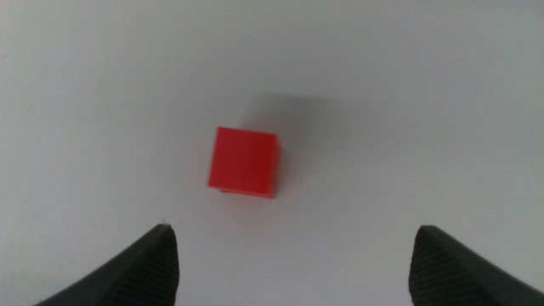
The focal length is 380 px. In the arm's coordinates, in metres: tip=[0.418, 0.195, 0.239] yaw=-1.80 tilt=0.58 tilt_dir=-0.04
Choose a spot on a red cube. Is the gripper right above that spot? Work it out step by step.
Red cube: pixel (244, 161)
Going straight down, the gripper lands at: (310, 243)
Offset right in the picture: about -0.047 m
Offset up in the picture: about 0.059 m
Picture right, in the arm's axes = (cos(yaw), sin(yaw)) = (cos(-1.80), sin(-1.80)) = (-0.227, -0.974)
Picture up, in the arm's axes = (-sin(yaw), cos(yaw)) = (0.974, -0.227)
Move = offset right * picture right + offset up * picture up = -0.047 * (-0.227, -0.974) + 0.059 * (0.974, -0.227) = (0.068, 0.032) m
Goal = tip + move = (0.418, 0.195) + (0.068, 0.032) = (0.486, 0.227) m
Length of the move = sqrt(0.068^2 + 0.032^2) = 0.075 m
Lined up (within 0.02 m)? 0.075 >= 0.02, so no
